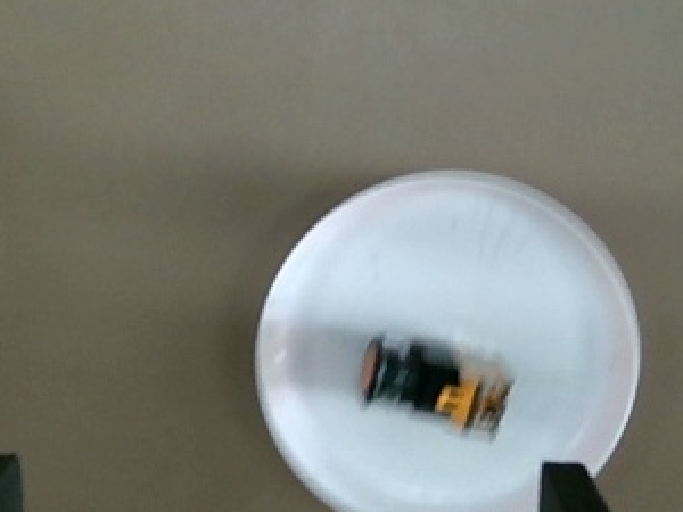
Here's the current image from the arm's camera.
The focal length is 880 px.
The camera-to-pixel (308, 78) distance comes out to forty-three centimetres.
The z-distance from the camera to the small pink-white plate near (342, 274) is forty-five centimetres.
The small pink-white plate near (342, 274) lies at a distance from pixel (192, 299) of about eight centimetres.
